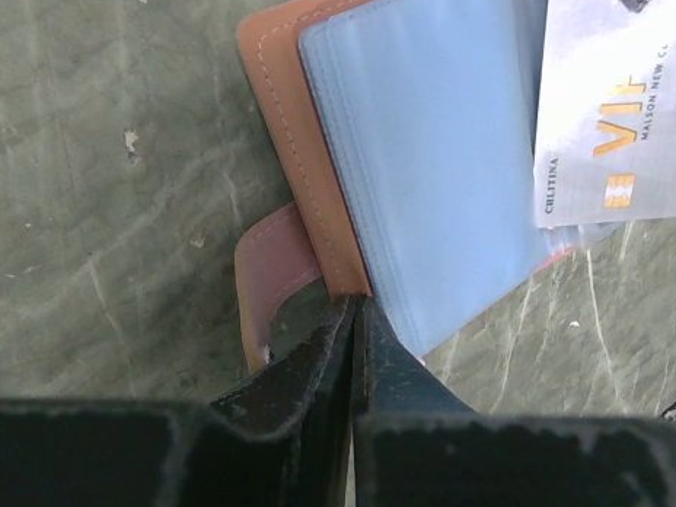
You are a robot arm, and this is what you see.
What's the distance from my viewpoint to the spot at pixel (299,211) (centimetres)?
13.5 centimetres.
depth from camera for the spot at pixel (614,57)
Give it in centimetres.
It's about 14.7 centimetres away.
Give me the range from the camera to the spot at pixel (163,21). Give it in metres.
About 0.112 metres from the camera.
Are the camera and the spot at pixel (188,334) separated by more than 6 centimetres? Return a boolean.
true
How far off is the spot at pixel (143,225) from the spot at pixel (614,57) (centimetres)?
Straight line: 12.7 centimetres.
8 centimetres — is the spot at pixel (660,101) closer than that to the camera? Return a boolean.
false
